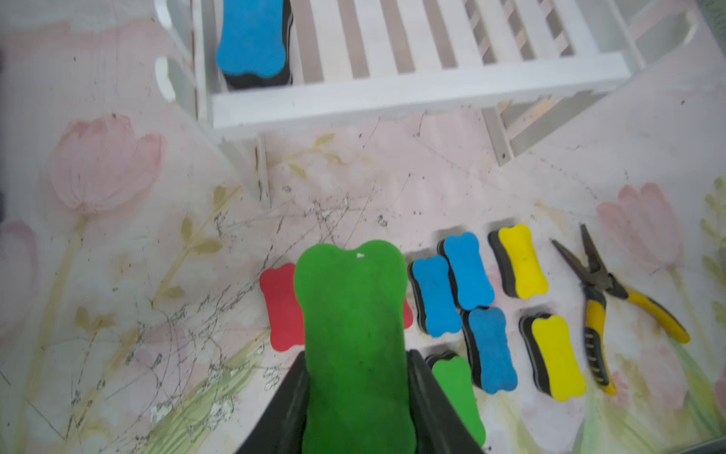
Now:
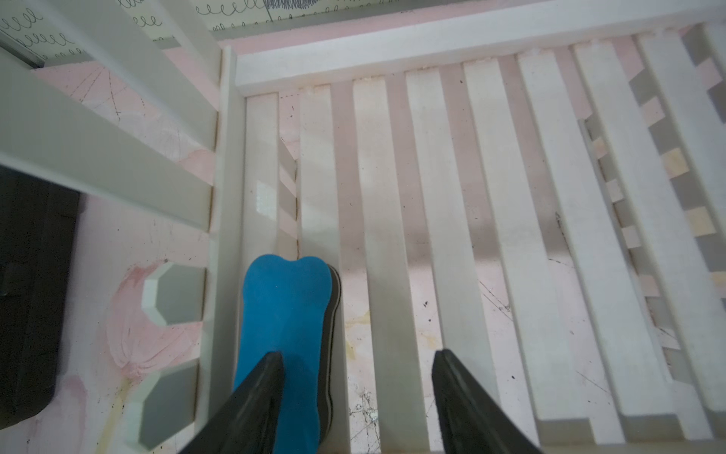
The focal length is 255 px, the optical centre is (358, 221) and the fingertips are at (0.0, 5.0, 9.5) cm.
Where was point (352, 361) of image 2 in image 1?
[304, 179]
